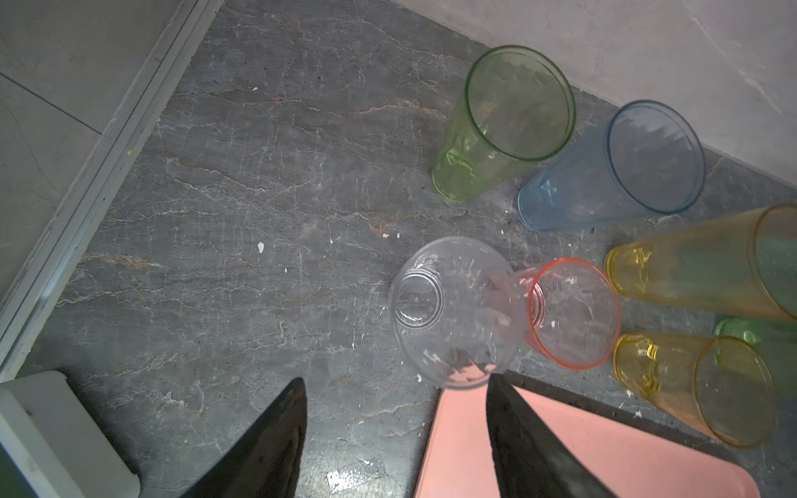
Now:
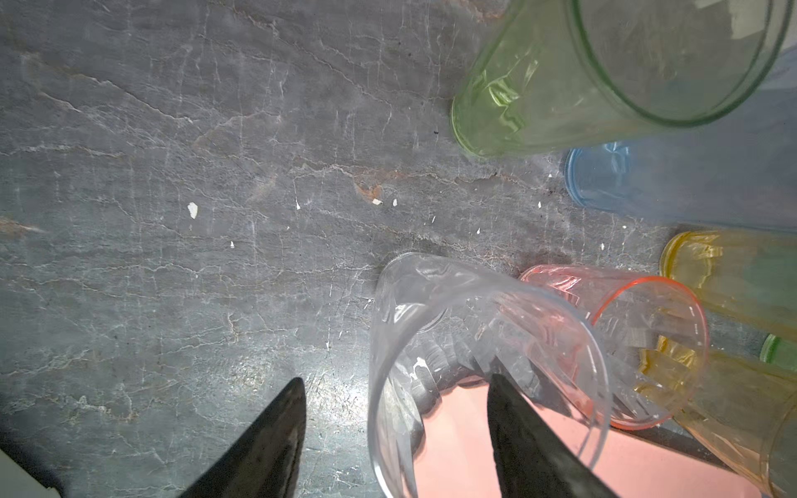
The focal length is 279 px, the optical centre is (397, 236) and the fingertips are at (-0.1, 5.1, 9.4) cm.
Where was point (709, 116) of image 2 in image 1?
[551, 153]
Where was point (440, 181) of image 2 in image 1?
[428, 219]
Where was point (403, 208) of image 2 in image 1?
[404, 239]
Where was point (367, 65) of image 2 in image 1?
[375, 150]
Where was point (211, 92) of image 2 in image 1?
[277, 172]
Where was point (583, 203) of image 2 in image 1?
[533, 228]
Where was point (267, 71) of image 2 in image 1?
[312, 158]
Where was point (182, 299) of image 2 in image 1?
[248, 311]
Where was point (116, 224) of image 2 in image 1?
[209, 259]
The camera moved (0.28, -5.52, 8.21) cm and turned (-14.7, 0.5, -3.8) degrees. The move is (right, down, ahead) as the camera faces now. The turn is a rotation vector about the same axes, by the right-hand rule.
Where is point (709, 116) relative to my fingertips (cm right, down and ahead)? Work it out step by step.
Match in image 1: (551, 153)
Lens distortion: small
Corrected for the turn = (551, 153) rotated by (14.7, -0.5, 3.8) degrees = (574, 80)
Disparity in x = 574 - 709 = -135 px
Pixels from centre = 574 - 397 = 177 px
Depth = (focal length * move right - pixels from centre * move ahead) / disparity = (279 * 0.28 - 177 * 8.21) / (-135) = (78.12 - 1453.17) / (-135) = -1375.05 / (-135) = 10.2 cm
Right of the camera: about 11.4 cm
Down from the camera: about -4.0 cm
From the fingertips = (right, down, depth) - fingertips = (11.4, -4.0, 10.2) - (-0.1, 5.1, 9.4) = (11.5, -9.1, 0.8) cm
Between the fingers? no
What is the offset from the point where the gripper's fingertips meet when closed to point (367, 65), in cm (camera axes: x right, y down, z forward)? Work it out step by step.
Match in image 1: (375, 150)
Lens distortion: small, but non-square pixels can throw off triangulation
Estimated depth: about 20.6 cm
Right of the camera: about -2.2 cm
Down from the camera: about -11.8 cm
From the fingertips = (right, down, depth) - fingertips = (-2.2, -11.8, 20.6) - (-0.1, 5.1, 9.4) = (-2.1, -16.9, 11.2) cm
Between the fingers? no
